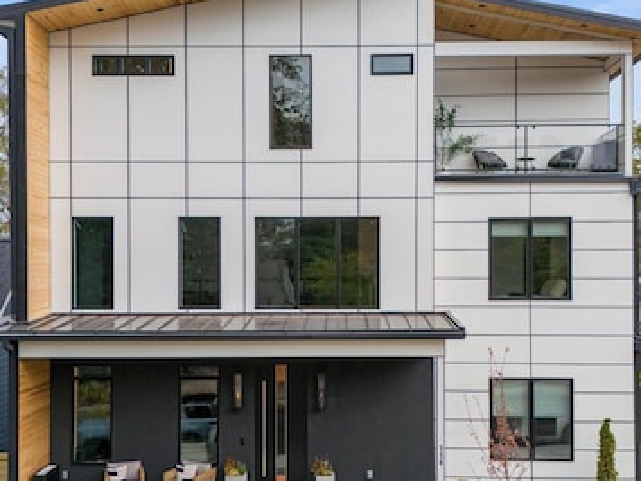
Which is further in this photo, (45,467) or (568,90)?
(568,90)

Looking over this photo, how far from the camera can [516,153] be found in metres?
13.9

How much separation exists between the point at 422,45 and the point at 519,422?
22.6ft

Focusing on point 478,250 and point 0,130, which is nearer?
point 478,250

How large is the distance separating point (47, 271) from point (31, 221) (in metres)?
1.05

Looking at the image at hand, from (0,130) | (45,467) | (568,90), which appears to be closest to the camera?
(45,467)

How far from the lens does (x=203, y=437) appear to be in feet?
42.5

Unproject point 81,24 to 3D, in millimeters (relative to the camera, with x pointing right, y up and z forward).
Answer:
(-4136, 3730, 13293)

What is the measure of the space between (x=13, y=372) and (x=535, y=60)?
36.4 ft

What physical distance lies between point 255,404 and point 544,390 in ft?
16.9

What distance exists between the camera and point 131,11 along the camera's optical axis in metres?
13.2

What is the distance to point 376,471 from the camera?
12.9 metres

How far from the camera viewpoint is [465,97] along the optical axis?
15.1 meters

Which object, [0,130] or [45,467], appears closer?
[45,467]

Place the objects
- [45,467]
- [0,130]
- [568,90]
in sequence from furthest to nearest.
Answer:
[0,130] → [568,90] → [45,467]

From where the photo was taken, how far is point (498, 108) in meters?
15.0

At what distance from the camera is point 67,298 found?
13.1 metres

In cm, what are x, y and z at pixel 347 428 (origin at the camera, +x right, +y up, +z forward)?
(47, -328, 1298)

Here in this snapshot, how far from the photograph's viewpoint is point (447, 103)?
15.1m

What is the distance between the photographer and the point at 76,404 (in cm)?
1298

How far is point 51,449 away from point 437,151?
865 cm

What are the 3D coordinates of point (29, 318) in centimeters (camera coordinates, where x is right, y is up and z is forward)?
(-471, -127, 1213)

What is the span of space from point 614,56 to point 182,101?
8.21 m
